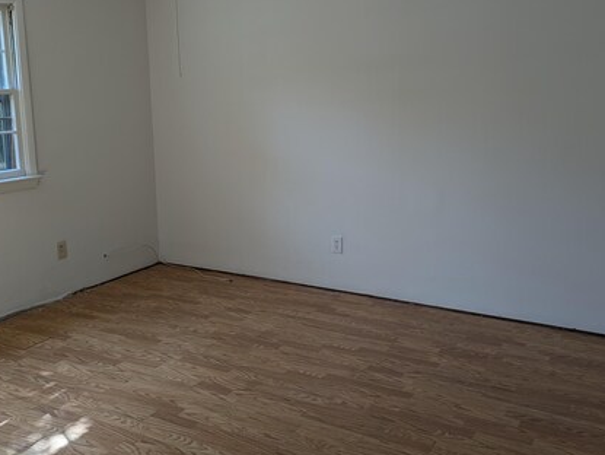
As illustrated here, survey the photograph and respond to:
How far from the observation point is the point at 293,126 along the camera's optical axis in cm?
427

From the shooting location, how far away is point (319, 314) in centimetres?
395

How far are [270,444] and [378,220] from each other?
194cm

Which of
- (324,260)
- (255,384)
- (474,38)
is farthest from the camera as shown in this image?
(324,260)

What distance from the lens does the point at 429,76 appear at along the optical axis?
12.3 ft

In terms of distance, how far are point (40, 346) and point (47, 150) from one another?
1.34 metres

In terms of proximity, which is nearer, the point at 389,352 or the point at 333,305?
the point at 389,352

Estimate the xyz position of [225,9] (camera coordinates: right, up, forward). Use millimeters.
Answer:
(-569, 1605, 4328)

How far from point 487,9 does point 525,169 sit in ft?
3.19

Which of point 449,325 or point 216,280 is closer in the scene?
point 449,325

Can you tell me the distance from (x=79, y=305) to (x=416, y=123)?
2.57 m

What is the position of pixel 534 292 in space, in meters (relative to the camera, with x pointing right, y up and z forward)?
(1.40, -0.39, 3.73)

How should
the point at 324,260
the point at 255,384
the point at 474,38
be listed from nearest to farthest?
the point at 255,384 → the point at 474,38 → the point at 324,260

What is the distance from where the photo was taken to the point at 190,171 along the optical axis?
15.7ft

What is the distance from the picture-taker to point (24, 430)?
2.62 meters

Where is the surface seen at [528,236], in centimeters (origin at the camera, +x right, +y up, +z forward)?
(135, -5, 367)

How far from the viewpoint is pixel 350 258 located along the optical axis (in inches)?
168

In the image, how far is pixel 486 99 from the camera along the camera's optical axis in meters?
3.62

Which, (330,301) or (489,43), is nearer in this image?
(489,43)

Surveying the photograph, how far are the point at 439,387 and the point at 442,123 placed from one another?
1.63m

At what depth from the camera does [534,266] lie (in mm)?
3695

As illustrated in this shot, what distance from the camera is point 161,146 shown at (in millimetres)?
4885

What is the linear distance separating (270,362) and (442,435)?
40.3 inches
